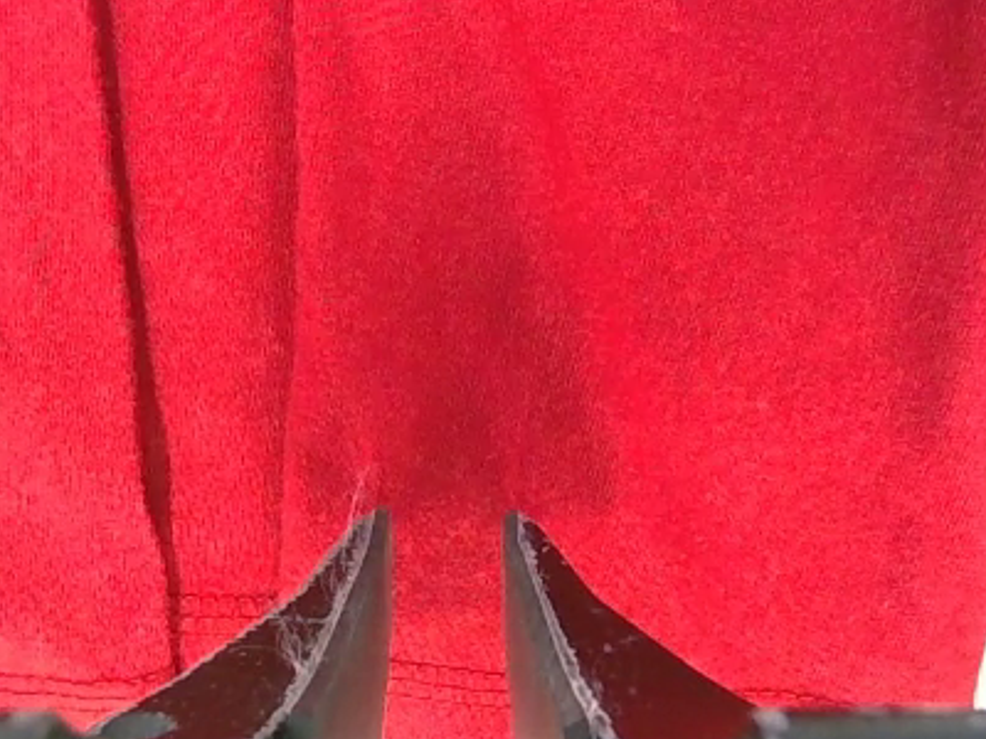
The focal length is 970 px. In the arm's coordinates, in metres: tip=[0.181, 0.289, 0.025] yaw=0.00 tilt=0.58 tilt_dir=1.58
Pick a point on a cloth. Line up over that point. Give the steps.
Cloth: pixel (659, 185)
Spot straight below the gripper: (444, 520)
Gap right in the picture ≈ 0.033 m
Gap up in the picture ≈ 0.053 m
Picture right, in the arm's axes = (cos(yaw), sin(yaw)) = (cos(0.00), sin(0.00)) = (1.000, 0.000)
Picture up, in the arm's axes = (-sin(yaw), cos(yaw)) = (0.000, 1.000)
Move = gap right × picture right + gap up × picture up = 0.033 × (1.000, 0.000) + 0.053 × (0.000, 1.000) = (0.033, 0.053) m
New position = tip + move = (0.181, 0.289) + (0.033, 0.053) = (0.214, 0.342) m
Distance to move = √(0.033² + 0.053²) = 0.062 m
Lined up before the move (within 0.02 m)? 0.062 ≥ 0.02, so no
